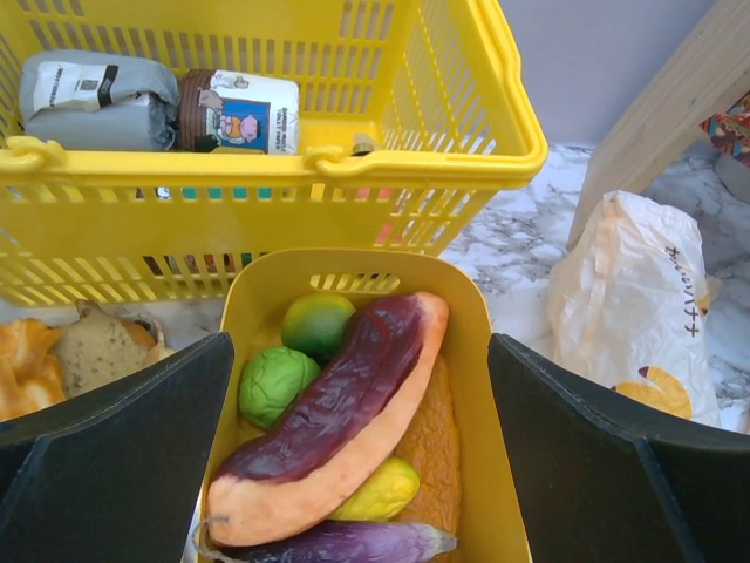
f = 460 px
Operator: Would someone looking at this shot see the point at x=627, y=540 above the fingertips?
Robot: No.
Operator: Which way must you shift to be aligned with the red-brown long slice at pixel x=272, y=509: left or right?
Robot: The lateral correction needed for the red-brown long slice at pixel x=272, y=509 is to the left.
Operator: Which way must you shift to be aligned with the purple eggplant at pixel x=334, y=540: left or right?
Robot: The lateral correction needed for the purple eggplant at pixel x=334, y=540 is to the left.
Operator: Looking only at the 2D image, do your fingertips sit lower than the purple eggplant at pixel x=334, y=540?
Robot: No.
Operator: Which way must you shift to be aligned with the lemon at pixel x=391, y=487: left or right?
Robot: The lateral correction needed for the lemon at pixel x=391, y=487 is to the right.
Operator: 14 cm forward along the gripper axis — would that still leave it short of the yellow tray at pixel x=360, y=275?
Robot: Yes.
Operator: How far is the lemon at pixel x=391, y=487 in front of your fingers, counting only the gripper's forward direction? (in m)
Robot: Projected onto the approach axis, the distance from the fingertips to the lemon at pixel x=391, y=487 comes to 0.026 m.
